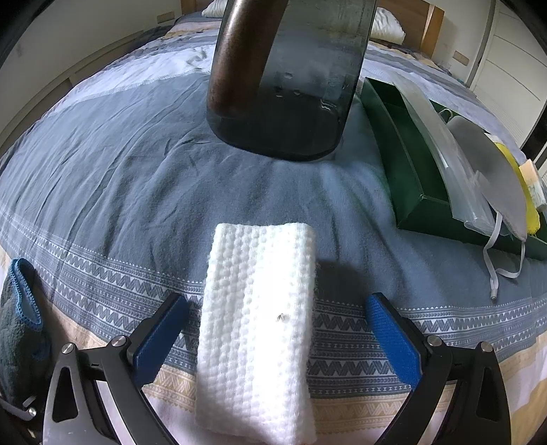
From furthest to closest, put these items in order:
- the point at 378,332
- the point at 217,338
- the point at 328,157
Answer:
the point at 328,157 > the point at 378,332 > the point at 217,338

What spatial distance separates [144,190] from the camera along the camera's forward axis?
0.168m

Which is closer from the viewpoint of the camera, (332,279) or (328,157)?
(332,279)

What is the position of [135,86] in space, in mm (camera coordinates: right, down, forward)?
(-261, -262, 298)

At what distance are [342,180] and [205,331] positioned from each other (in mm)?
151

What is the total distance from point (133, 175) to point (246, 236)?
153 mm

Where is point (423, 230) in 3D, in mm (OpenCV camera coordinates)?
(122, 5, 149)

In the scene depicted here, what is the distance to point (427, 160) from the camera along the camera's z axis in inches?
7.72

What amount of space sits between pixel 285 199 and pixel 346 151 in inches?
3.25

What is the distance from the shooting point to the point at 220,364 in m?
0.070

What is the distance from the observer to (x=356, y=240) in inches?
5.82

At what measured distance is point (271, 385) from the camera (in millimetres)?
66

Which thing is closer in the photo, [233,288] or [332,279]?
[233,288]

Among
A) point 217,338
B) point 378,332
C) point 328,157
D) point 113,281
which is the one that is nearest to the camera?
point 217,338

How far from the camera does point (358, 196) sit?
0.550 ft

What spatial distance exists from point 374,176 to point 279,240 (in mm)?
129

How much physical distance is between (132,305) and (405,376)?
0.160m

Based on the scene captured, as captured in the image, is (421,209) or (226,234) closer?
(226,234)

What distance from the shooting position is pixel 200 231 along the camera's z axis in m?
0.149

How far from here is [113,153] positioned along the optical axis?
0.197 meters

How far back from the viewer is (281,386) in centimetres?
6.5

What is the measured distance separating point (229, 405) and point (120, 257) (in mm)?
132

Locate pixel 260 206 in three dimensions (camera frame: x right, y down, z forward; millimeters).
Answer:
(-9, -12, 160)
